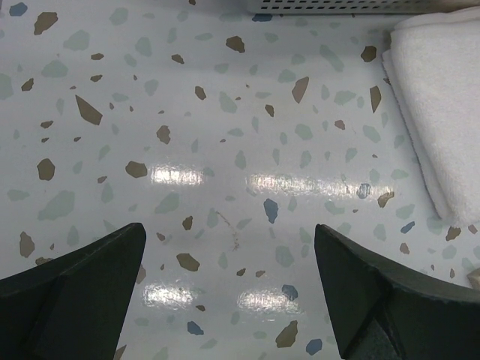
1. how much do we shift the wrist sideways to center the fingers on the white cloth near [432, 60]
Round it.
0.17 meters to the right
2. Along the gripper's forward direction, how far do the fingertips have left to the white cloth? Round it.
0.16 meters
